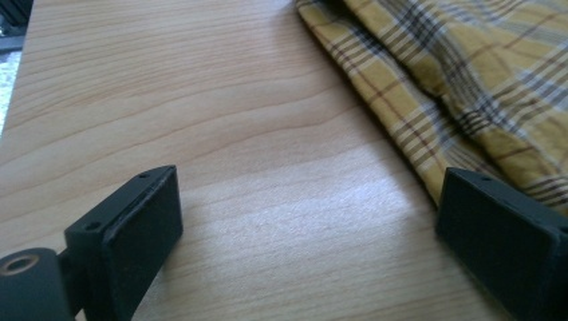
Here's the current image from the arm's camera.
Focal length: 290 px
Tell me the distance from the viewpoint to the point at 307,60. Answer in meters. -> 0.137
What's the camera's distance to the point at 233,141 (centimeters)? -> 11.5
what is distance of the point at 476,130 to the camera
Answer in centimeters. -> 10.5
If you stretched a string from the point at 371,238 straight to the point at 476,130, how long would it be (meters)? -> 0.055
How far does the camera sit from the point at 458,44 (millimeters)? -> 106
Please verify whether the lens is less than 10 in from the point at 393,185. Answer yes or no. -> yes
